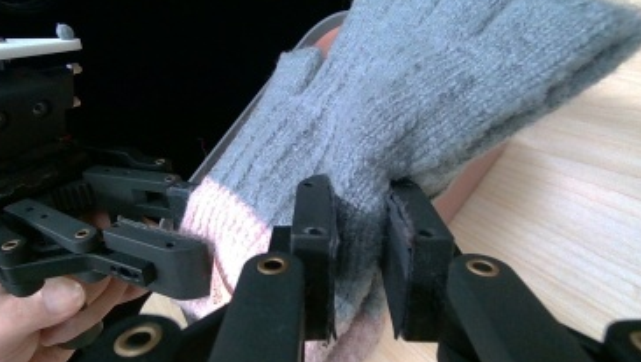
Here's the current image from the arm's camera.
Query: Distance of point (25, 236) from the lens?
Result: Maybe 0.15 meters.
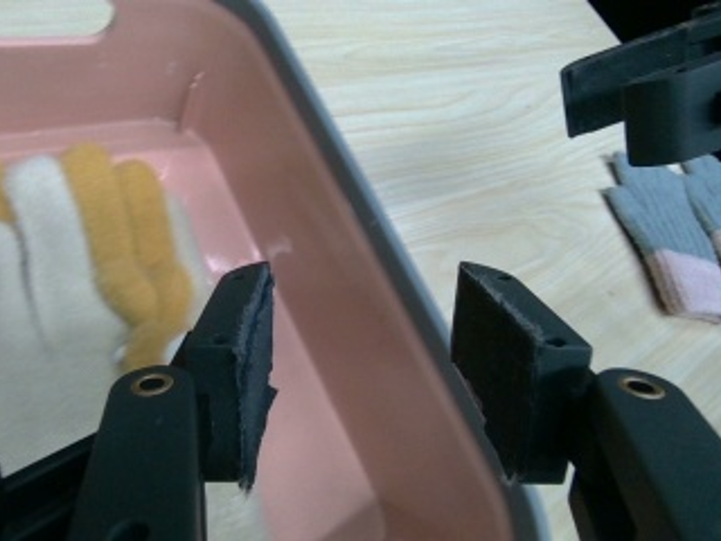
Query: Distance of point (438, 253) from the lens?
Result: Maybe 0.31 meters.
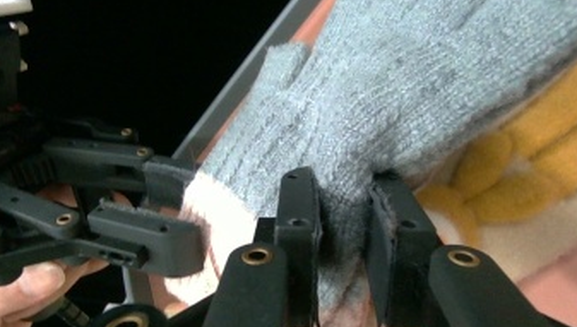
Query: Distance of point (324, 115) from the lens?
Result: Maybe 0.12 meters.
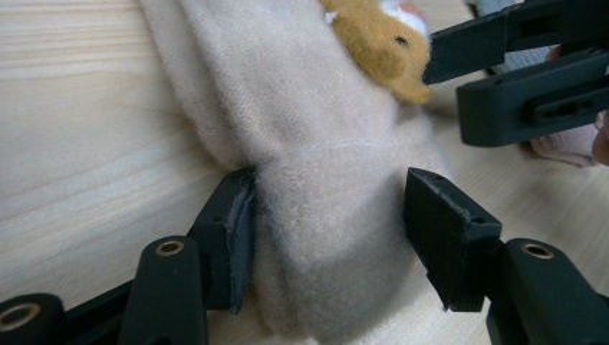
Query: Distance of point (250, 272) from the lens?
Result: Maybe 0.08 meters.
